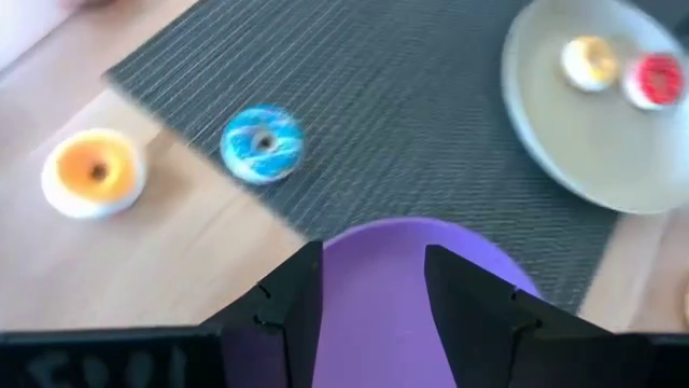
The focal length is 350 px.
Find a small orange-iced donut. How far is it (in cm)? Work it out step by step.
Location: (94, 168)
Edge pixels: (94, 129), (94, 217)
Apparent size = 217 − 129 = 88 px
True size ≈ 5.0 cm
Depth = focal length × true size ÷ apparent size = 350 × 5.0 ÷ 88 = 19.9 cm
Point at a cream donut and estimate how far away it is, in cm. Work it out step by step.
Location: (589, 60)
Edge pixels: (576, 38), (602, 90)
Apparent size = √((602 − 576)² + (90 − 38)²) = 58 px
True size ≈ 5.2 cm
Depth = focal length × true size ÷ apparent size = 350 × 5.2 ÷ 58 = 31.4 cm
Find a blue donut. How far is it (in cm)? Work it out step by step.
Location: (262, 141)
Edge pixels: (233, 173), (291, 115)
Apparent size = √((291 − 233)² + (173 − 115)²) = 82 px
True size ≈ 5.3 cm
Depth = focal length × true size ÷ apparent size = 350 × 5.3 ÷ 82 = 22.6 cm
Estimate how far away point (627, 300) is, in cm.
28.2
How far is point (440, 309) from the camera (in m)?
0.093
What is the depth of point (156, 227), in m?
0.211
